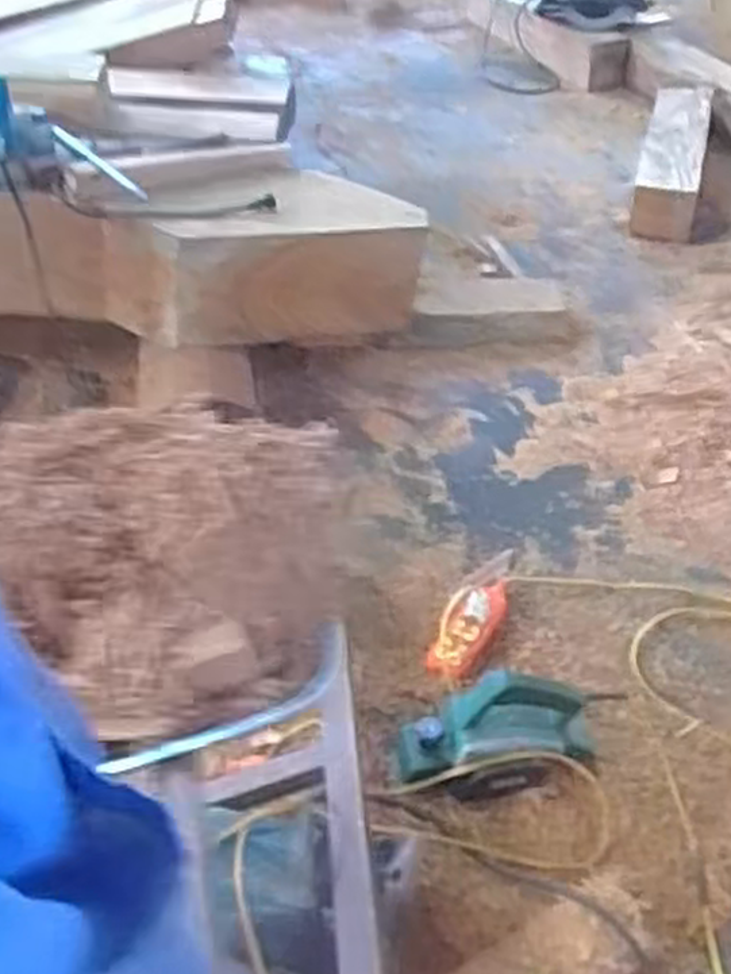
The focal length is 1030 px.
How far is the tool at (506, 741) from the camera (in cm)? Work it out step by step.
Edge pixels: (395, 764), (592, 698)
Physical span across the line of sight ≈ 27.2 cm
Apparent span = √((592 − 395)² + (764 − 698)²) = 208 px
Depth = focal length × physical span ÷ apparent span = 1030 × 27.2 ÷ 208 = 134.7 cm
